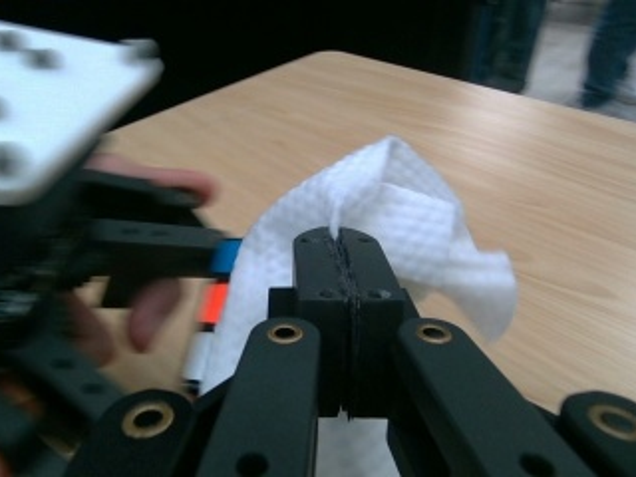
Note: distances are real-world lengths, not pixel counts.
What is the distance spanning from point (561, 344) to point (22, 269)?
9.87 inches

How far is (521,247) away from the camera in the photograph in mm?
299

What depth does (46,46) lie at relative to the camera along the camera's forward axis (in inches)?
2.93

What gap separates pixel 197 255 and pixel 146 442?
3.61 inches

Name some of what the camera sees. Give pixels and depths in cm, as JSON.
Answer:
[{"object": "cube", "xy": [219, 277], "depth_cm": 15.3}]

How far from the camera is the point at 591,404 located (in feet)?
0.237

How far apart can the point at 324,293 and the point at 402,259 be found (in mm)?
49

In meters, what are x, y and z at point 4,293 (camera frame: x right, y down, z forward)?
(-0.067, 0.012, 0.088)

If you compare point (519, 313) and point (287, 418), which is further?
point (519, 313)

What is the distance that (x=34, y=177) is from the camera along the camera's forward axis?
5.9 cm

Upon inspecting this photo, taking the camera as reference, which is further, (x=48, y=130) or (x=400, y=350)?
(x=400, y=350)

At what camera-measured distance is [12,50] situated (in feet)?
0.229

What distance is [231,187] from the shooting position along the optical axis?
0.374 m

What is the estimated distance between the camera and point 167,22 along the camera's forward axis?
94.0 cm

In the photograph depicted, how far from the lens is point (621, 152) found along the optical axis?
0.388 m

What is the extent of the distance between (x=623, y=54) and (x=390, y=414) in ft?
6.514

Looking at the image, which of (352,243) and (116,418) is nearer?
(116,418)

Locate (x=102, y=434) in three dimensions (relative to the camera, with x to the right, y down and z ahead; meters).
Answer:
(-0.032, 0.029, 0.063)
